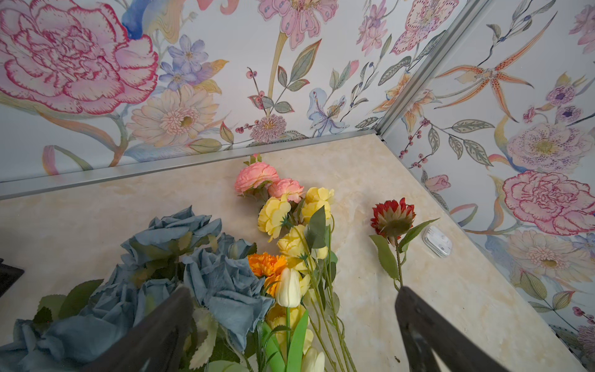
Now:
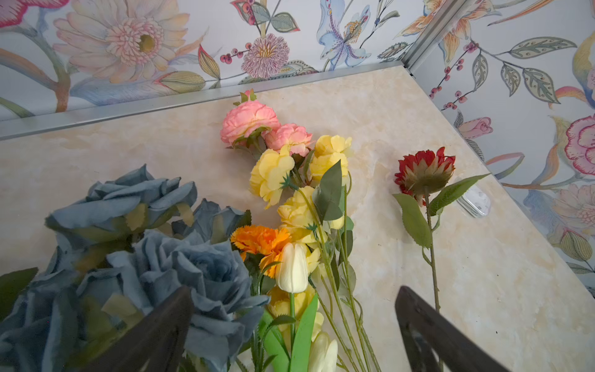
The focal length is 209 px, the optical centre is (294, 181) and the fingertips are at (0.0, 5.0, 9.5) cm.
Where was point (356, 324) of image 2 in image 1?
[339, 339]
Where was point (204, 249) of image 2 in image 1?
[232, 261]
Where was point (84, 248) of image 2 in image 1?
[141, 264]
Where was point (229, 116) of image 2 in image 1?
[242, 172]
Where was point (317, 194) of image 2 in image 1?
[307, 230]
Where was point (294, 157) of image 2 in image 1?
[291, 203]
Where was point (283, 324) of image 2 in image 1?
[280, 332]
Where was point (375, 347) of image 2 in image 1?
[357, 365]
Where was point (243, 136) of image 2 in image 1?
[252, 187]
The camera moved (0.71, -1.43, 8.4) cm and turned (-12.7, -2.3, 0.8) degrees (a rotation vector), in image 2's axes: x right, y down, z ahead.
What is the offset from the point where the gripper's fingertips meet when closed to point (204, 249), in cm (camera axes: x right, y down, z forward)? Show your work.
Match in image 1: (232, 261)
Lens distortion: small
Corrected for the turn = (232, 261) rotated by (12.7, 2.3, -0.8) degrees = (245, 211)
Parallax in x = 245 - 204 = 41 px
Pixels from centre = 245 - 294 = -49 px
Depth = (focal length * move right - pixels from centre * move ahead) / parallax = (209 * 0.71 - (-49) * 8.4) / 41 = (148.39 - (-411.6)) / 41 = 559.99 / 41 = 13.7 cm
Right of the camera: about -5.9 cm
Down from the camera: about 4.2 cm
From the fingertips = (right, down, depth) - fingertips = (-5.9, 4.2, 13.7) - (0.0, 5.0, 9.5) = (-5.9, -0.8, 4.2) cm
Between the fingers? no
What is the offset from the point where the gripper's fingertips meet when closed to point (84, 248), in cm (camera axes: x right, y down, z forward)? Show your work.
Match in image 1: (141, 264)
Lens distortion: small
Corrected for the turn = (141, 264) rotated by (12.7, 2.3, -0.8) degrees = (163, 214)
Parallax in x = 163 - 84 = 79 px
Pixels from centre = 163 - 294 = -131 px
Depth = (focal length * move right - pixels from centre * move ahead) / parallax = (209 * 0.71 - (-131) * 8.4) / 79 = (148.39 - (-1100.4)) / 79 = 1248.79 / 79 = 15.8 cm
Right of the camera: about -16.0 cm
Down from the camera: about 4.8 cm
From the fingertips = (right, down, depth) - fingertips = (-16.0, 4.8, 15.8) - (0.0, 5.0, 9.5) = (-16.0, -0.2, 6.3) cm
Between the fingers? no
